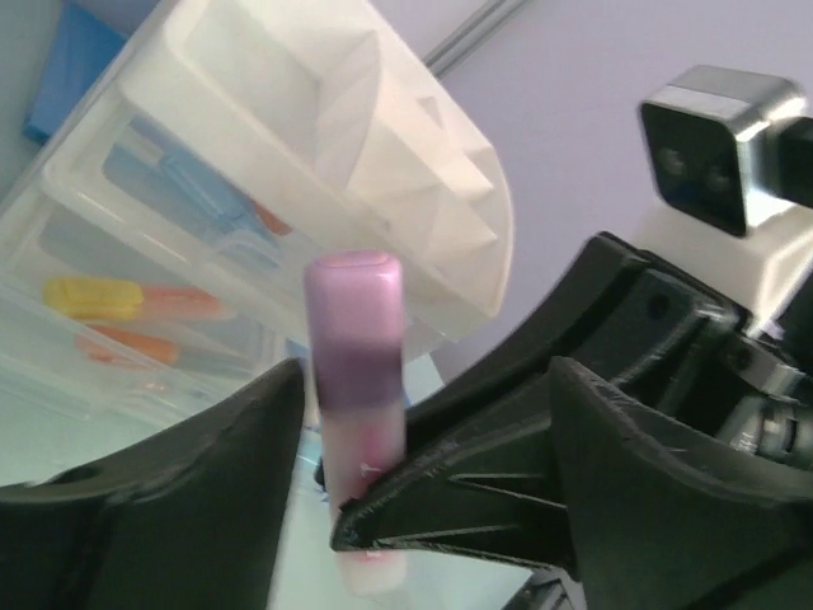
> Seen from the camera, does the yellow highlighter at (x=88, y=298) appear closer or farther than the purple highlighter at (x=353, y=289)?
Farther.
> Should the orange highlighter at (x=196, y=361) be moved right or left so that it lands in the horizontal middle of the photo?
Right.
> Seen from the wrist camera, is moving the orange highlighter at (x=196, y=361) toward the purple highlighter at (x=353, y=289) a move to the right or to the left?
Right.
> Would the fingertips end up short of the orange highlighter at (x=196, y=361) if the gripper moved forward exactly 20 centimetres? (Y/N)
N.
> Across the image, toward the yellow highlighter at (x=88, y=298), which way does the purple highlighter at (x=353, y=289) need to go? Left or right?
Left.
